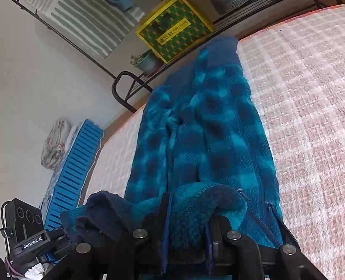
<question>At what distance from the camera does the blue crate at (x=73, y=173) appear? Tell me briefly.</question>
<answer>Somewhere near 179.4 centimetres.</answer>
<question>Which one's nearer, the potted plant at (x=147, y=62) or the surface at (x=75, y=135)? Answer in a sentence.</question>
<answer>The closer one is the potted plant at (x=147, y=62).</answer>
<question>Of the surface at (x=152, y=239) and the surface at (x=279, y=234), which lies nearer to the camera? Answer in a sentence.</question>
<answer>It's the surface at (x=152, y=239).</answer>
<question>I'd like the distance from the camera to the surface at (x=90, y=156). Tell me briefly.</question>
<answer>Approximately 201.9 centimetres.</answer>
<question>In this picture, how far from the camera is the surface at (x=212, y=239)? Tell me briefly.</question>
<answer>7.5 centimetres, roughly.</answer>
